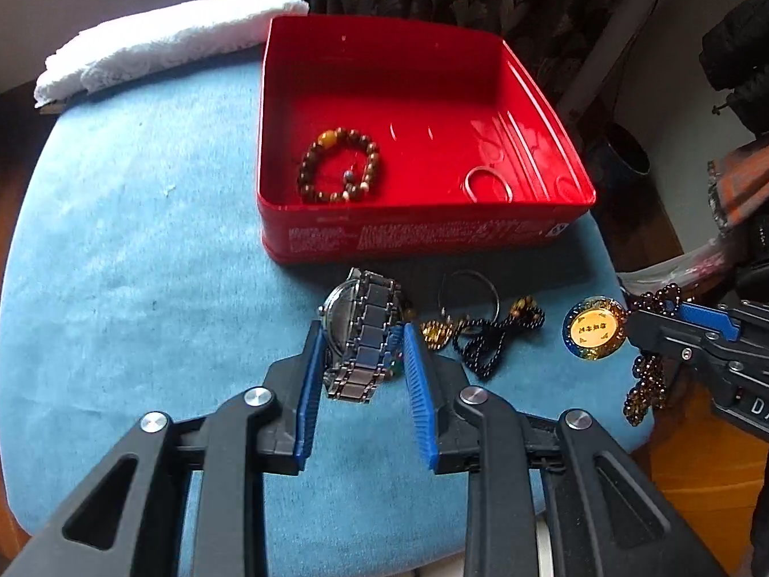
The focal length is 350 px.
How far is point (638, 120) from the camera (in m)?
0.937
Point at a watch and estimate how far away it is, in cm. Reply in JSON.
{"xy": [359, 313], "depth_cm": 11.5}
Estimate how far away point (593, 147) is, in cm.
92.9
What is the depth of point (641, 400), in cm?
11.6
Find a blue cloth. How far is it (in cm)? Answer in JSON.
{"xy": [143, 295], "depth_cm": 21.0}
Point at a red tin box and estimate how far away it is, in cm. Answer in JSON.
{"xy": [445, 99], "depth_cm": 35.3}
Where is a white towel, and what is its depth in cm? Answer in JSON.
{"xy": [130, 47], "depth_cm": 28.0}
